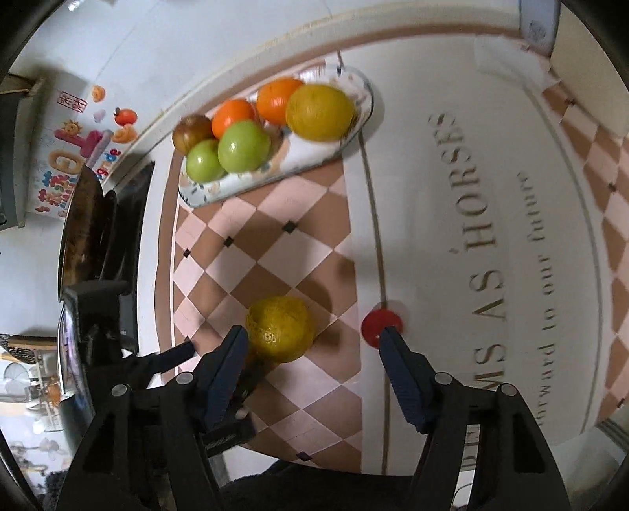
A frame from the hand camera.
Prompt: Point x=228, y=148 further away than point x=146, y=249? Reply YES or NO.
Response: NO

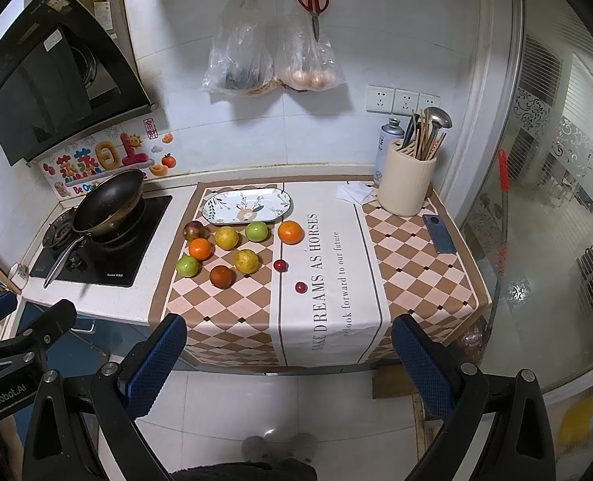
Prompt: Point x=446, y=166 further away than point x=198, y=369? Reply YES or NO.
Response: NO

